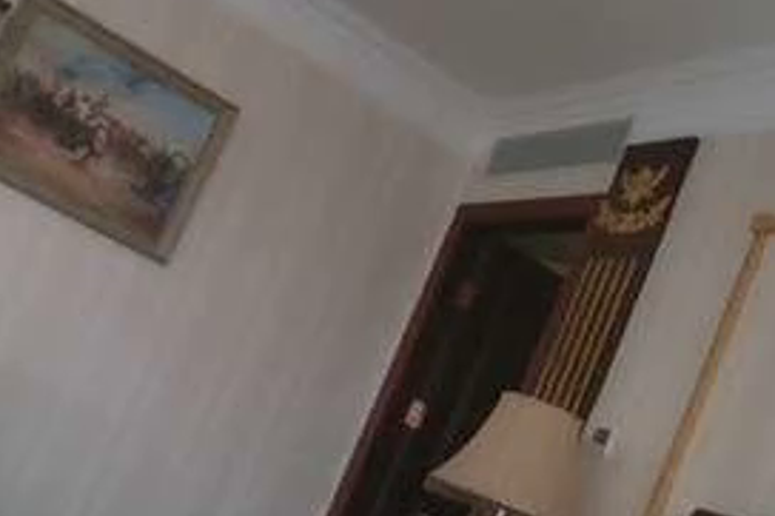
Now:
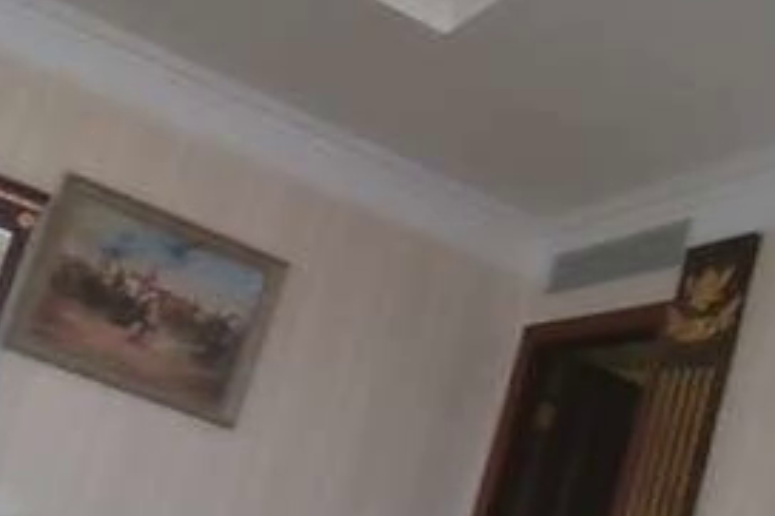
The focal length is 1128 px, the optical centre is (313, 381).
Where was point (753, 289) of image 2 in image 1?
[684, 190]
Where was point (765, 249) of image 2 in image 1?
[700, 153]
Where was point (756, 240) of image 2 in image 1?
[693, 144]
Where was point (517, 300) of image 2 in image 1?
[454, 178]
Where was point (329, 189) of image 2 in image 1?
[288, 41]
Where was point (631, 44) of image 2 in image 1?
out of view
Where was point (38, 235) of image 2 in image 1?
out of view
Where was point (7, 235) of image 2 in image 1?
out of view
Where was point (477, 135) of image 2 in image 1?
[442, 6]
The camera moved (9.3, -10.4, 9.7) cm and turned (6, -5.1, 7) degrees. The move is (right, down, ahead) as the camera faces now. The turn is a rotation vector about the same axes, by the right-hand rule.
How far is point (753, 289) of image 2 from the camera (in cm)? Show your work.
In image 1: (684, 190)
Lens distortion: small
Without the rotation = (684, 190) rotated by (-6, 5.1, -7) degrees = (773, 255)
Parallax in y = 255 - 289 = -34 px
Pixels from centre = 255 - 381 = -126 px
Depth = (focal length * move down - pixels from centre * move ahead) / parallax = (1128 * (-10.4) - (-126) * 9.7) / (-34) = (-11731.2 - (-1222.2)) / (-34) = -10509 / (-34) = 309.1 cm
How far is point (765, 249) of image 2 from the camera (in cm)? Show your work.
In image 1: (700, 153)
Lens distortion: small
Without the rotation = (700, 153) rotated by (-6, 5.1, -7) degrees = (783, 216)
Parallax in y = 216 - 249 = -33 px
Pixels from centre = 216 - 381 = -165 px
Depth = (focal length * move down - pixels from centre * move ahead) / parallax = (1128 * (-10.4) - (-165) * 9.7) / (-33) = (-11731.2 - (-1600.5)) / (-33) = -10130.7 / (-33) = 307.0 cm
